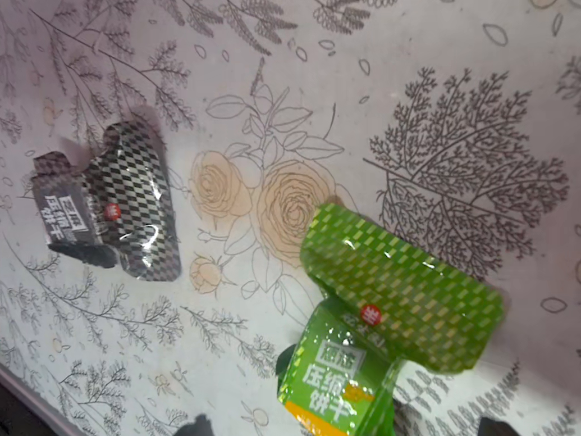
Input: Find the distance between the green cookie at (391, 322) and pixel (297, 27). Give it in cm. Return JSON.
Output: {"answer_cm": 10.1}
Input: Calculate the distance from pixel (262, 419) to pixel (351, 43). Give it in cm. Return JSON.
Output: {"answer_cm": 15.1}
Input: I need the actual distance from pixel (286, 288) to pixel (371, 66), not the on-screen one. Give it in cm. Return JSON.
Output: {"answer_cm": 8.5}
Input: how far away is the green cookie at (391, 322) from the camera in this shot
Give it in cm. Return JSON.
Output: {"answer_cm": 11.9}
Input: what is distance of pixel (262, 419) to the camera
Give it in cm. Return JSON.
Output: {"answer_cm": 17.3}
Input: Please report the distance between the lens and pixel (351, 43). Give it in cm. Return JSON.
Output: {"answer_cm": 12.7}
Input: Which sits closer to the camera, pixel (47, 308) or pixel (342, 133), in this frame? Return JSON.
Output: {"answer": "pixel (342, 133)"}
